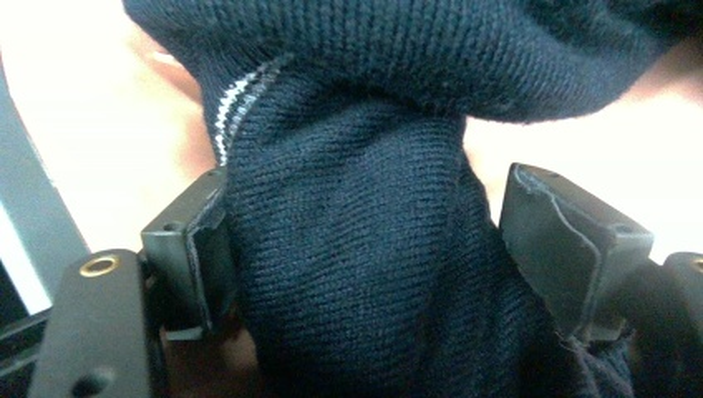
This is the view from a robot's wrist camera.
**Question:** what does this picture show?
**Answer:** a close-up of dark navy knit fabric bunched up between two black gripper fingers, over a pale surface.

**Question:** For this image, determine the depth of the garment at (357,274).
**Answer:** About 8.3 cm

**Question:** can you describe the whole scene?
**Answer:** a dark blue knitted cloth item fills the middle of the view, with a fold hanging across the top and a small whitish stripe near the upper left. black gripper fingers sit on either side of it, with worn-looking edges on their pads. behind it is a bright, pale peach surface, with a grey strip along the left side.

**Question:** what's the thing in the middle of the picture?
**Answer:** a dark navy knit garment

**Question:** How far away does the surface at (380,344) sit from the point where this was shot?
**Answer:** About 7.7 cm

**Question:** Which is the far one, the surface at (281,105) or the surface at (602,254)?
**Answer:** The surface at (281,105)

